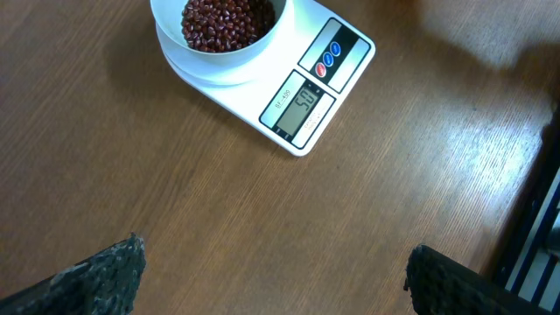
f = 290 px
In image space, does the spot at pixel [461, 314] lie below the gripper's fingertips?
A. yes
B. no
A. yes
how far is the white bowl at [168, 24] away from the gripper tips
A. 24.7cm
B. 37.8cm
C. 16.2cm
A. 24.7cm
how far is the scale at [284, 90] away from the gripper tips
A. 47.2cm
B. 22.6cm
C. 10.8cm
B. 22.6cm
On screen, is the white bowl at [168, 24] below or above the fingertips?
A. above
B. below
A. above
